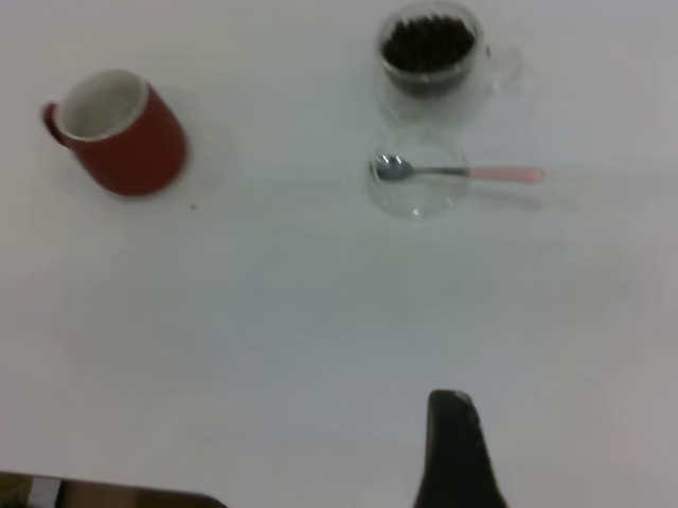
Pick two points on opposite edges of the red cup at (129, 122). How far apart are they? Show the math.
Physical size ≈ 9.0 cm
Edges: (84, 167), (157, 95)
Size in the image = √((157 - 84)² + (167 - 95)²) = 103 px
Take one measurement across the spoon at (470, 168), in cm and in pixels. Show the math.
Physical size ≈ 14.6 cm
Edges: (373, 167), (542, 169)
Size in the image = √((542 - 373)² + (169 - 167)²) = 169 px
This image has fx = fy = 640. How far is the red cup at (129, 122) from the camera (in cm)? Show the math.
Distance = focal length · physical size / size in the image = 640 · 9.0 / 103 = 55.9 cm
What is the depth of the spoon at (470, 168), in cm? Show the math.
Distance = focal length · physical size / size in the image = 640 · 14.6 / 169 = 55.3 cm
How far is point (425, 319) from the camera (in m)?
0.51
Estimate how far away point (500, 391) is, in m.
0.47
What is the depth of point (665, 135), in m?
0.55
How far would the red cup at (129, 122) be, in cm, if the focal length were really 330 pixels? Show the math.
Distance = focal length · physical size / size in the image = 330 · 9.0 / 103 = 28.8 cm
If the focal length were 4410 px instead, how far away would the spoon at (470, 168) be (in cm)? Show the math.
Distance = focal length · physical size / size in the image = 4410 · 14.6 / 169 = 381.0 cm
